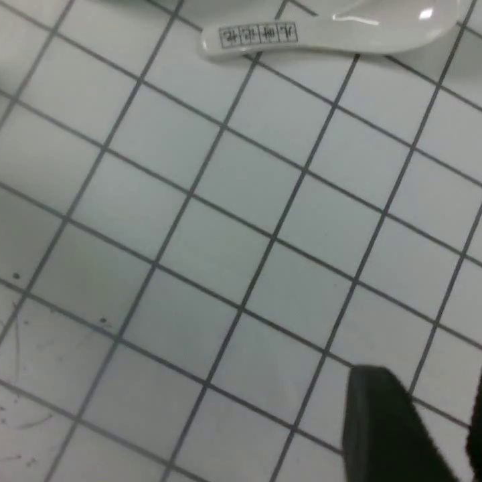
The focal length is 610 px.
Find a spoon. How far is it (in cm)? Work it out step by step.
Position in the image: (381, 27)
Edge pixels: (202, 31), (453, 25)
Size in the image = sqrt((453 - 202)^2 + (31 - 25)^2) = 251 px
Physical size ≈ 12.9 cm
Depth = focal length * physical size / size in the image = 610 * 12.9 / 251 = 31.4 cm
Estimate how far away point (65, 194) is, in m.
0.296
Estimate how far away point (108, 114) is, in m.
0.305
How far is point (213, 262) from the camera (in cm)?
30.4
